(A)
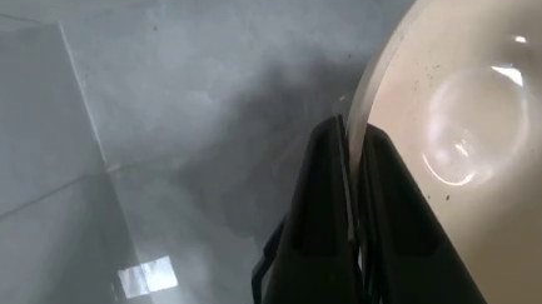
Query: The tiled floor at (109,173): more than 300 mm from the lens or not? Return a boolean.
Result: true
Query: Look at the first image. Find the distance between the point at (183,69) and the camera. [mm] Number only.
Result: 634
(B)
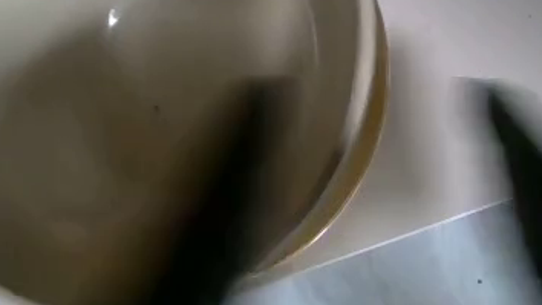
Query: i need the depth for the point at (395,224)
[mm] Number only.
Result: 183
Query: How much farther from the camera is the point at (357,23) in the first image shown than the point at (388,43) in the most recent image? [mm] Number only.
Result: 432
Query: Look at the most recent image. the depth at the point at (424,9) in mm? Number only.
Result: 179
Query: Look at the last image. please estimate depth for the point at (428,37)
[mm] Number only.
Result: 178
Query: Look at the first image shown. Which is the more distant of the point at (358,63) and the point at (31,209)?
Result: point at (358,63)
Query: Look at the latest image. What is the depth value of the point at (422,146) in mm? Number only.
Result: 179
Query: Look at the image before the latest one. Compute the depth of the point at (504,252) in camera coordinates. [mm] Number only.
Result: 151
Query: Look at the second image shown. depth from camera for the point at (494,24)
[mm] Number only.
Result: 170
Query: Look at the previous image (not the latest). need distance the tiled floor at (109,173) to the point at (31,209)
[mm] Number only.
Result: 179
